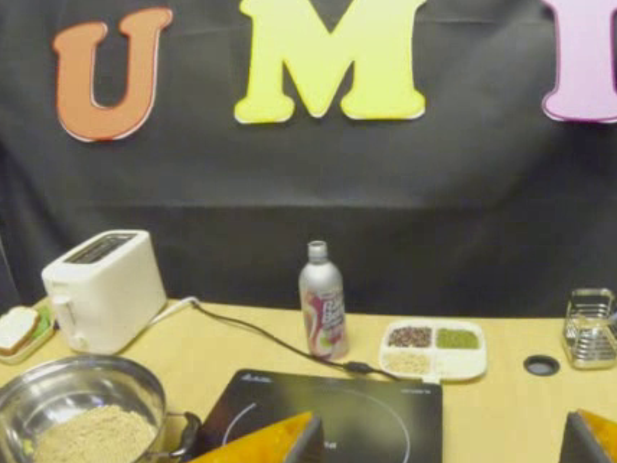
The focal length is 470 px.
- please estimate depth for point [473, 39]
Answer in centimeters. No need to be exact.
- 69 cm
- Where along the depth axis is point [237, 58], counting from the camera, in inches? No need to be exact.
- 32 in
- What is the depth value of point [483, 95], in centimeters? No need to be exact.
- 71 cm
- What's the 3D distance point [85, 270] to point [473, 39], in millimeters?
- 761 mm
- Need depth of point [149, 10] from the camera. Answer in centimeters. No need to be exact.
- 81 cm
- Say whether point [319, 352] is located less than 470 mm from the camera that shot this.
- no
